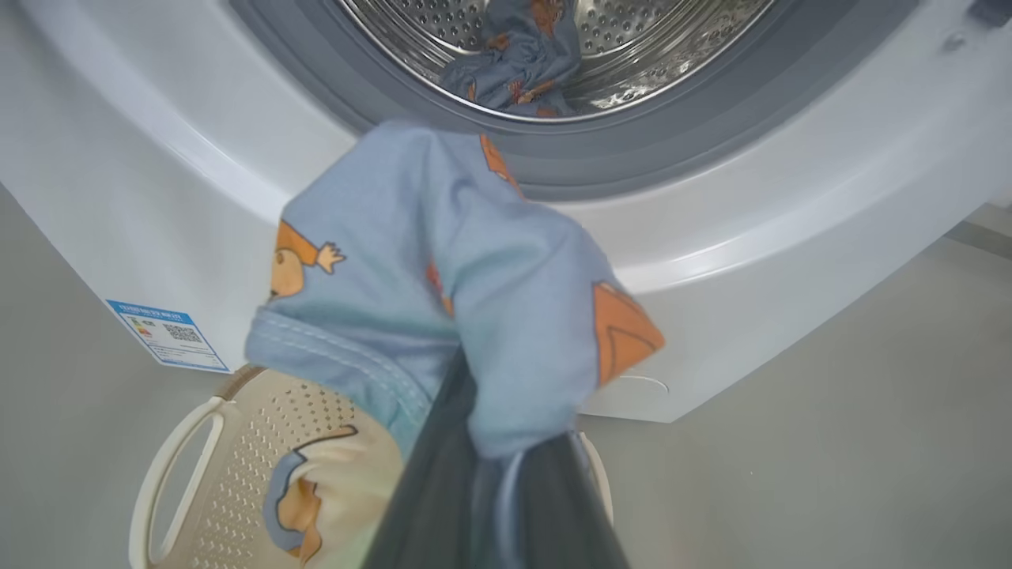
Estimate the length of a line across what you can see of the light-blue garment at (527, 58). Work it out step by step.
Actual span ~ 13.3 cm
Edges: (458, 58), (580, 58)
Span in pixels = 580 - 458 = 122 px
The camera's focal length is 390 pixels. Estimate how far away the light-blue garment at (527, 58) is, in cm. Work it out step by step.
Depth = focal length * actual span / span in pixels = 390 * 13.3 / 122 = 42.5 cm
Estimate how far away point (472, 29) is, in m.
0.43
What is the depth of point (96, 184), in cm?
20.2
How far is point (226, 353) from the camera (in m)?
0.34
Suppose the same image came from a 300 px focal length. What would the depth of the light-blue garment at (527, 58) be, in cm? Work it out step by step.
Depth = focal length * actual span / span in pixels = 300 * 13.3 / 122 = 32.7 cm
